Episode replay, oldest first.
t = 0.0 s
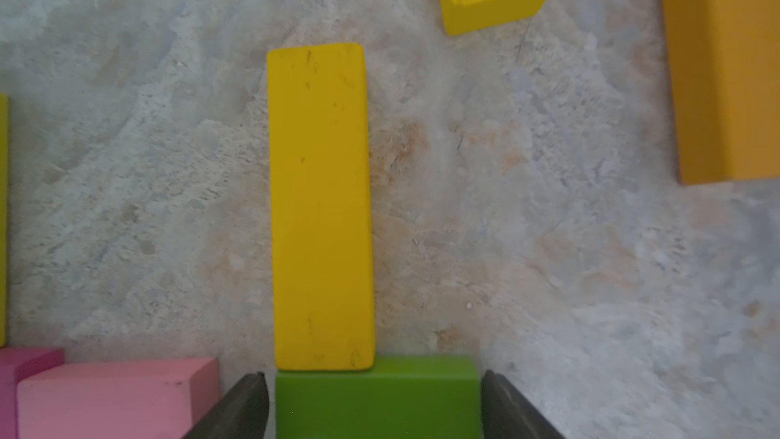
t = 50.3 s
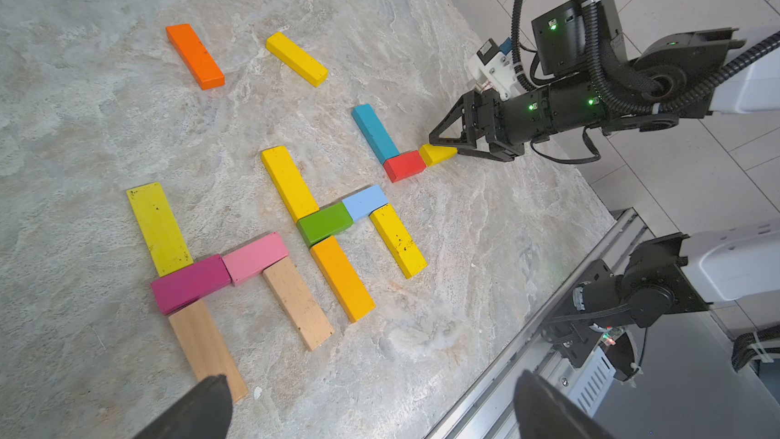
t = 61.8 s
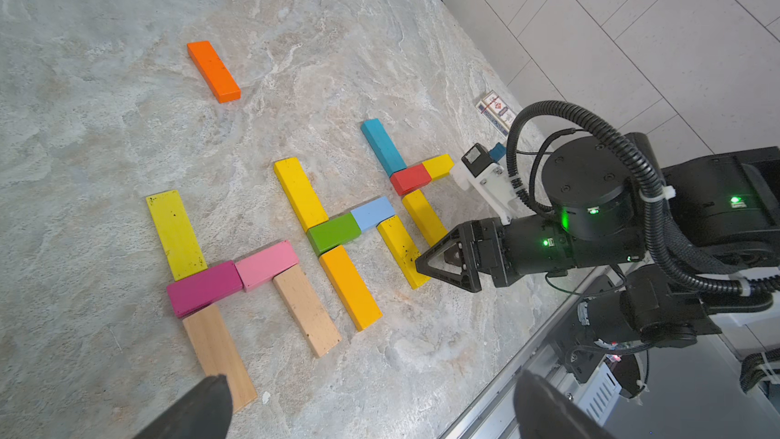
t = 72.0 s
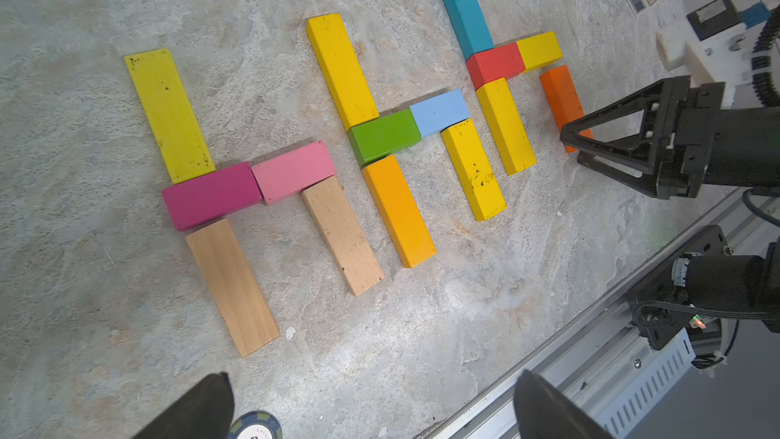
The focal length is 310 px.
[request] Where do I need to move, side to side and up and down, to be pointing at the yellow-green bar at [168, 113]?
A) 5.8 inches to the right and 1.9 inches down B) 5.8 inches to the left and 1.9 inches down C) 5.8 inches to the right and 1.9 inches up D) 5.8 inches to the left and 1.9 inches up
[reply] D
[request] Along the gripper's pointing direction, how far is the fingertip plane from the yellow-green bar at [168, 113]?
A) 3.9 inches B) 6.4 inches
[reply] B
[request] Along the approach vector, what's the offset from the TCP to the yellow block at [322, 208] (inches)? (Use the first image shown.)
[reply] 0.6 inches
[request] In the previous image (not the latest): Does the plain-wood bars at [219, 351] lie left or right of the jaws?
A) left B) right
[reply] A
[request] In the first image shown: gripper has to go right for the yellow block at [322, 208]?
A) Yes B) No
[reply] B
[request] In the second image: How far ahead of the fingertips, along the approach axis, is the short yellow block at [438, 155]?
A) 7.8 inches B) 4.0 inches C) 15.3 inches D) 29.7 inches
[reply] C
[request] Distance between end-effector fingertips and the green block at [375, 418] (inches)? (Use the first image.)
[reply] 0.5 inches
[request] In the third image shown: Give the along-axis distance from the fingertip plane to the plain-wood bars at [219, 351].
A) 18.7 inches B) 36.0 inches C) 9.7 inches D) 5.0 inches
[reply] D
